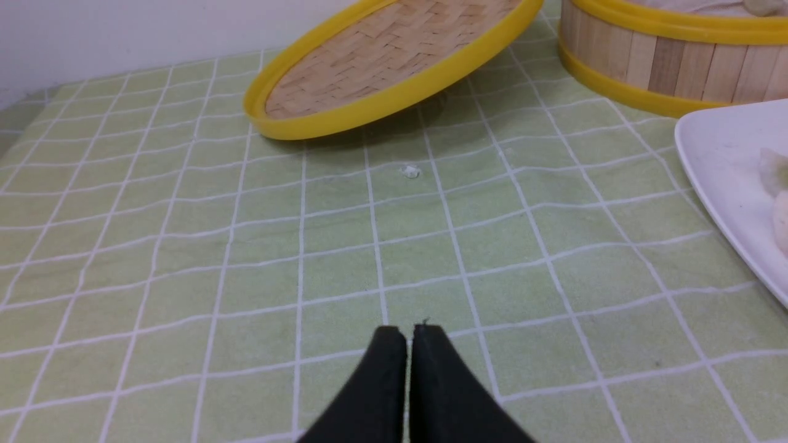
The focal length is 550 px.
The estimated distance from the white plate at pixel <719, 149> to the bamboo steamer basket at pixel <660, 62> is 8.0 cm.
